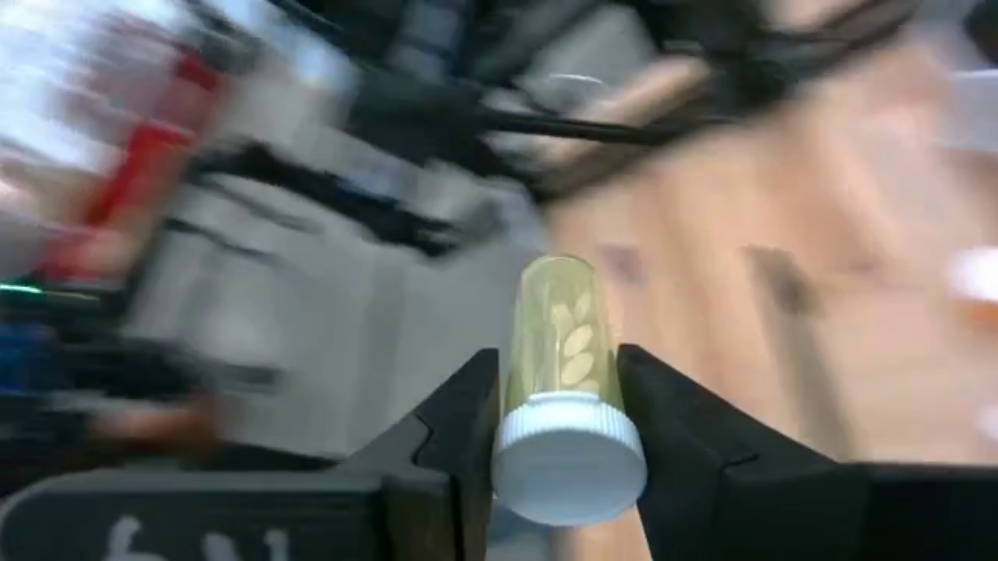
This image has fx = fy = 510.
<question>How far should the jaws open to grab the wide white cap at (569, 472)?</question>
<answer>The wide white cap at (569, 472): about 0.9 inches.</answer>
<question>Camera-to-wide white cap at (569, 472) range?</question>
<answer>3.3 inches from the camera.</answer>
